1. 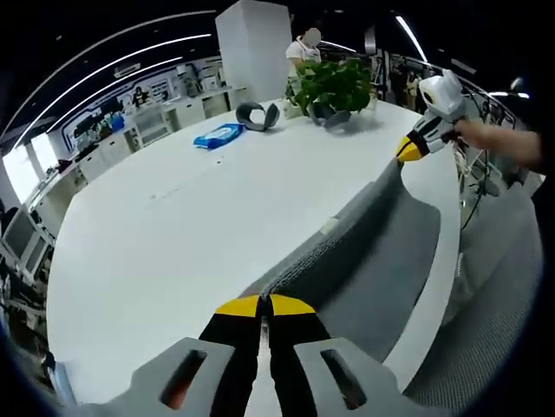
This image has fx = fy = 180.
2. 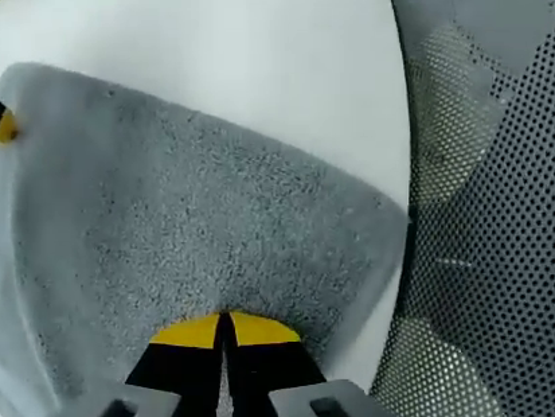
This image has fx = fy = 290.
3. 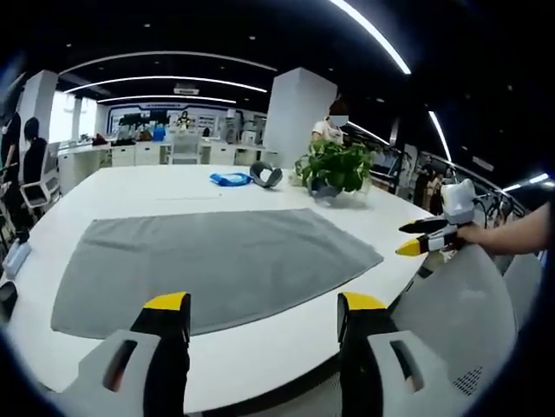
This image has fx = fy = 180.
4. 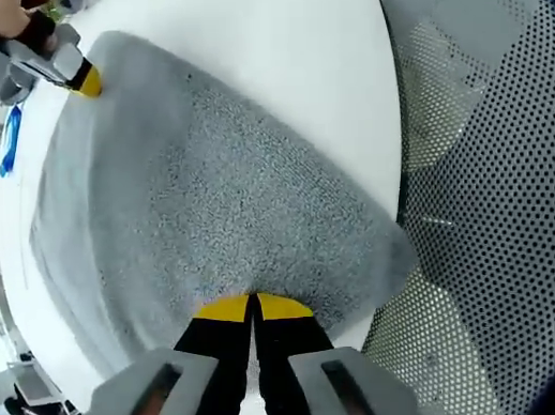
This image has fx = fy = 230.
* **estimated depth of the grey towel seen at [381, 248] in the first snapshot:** 22.8 centimeters
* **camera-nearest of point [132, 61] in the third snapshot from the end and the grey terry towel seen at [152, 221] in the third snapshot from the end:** The grey terry towel seen at [152, 221] in the third snapshot from the end
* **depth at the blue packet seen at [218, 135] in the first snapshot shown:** 57.6 centimeters
